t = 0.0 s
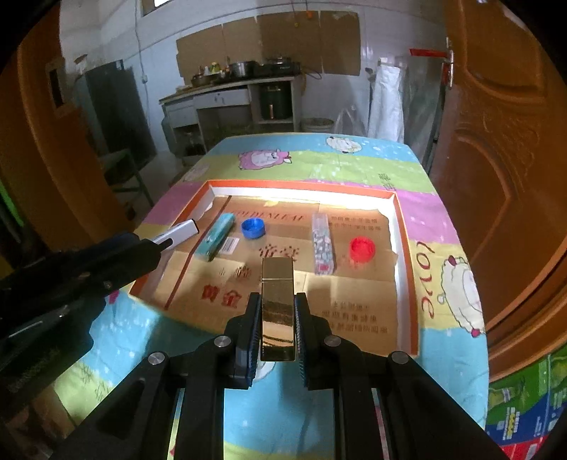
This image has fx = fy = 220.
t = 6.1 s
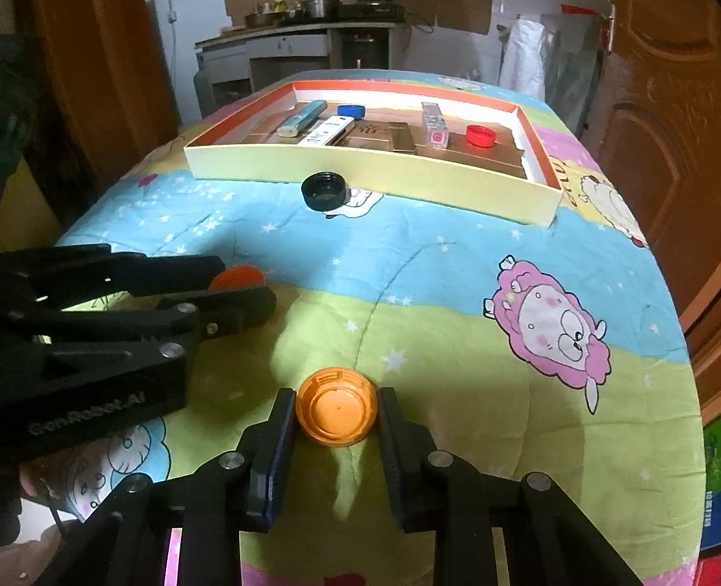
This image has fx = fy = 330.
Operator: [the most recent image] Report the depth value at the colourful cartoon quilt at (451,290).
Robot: Approx. 0.164 metres.
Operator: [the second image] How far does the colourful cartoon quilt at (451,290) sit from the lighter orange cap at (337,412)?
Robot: Approx. 0.086 metres.
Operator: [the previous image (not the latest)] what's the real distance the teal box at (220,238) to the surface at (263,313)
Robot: Approx. 0.179 metres.
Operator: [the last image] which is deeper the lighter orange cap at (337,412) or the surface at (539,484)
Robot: The lighter orange cap at (337,412).
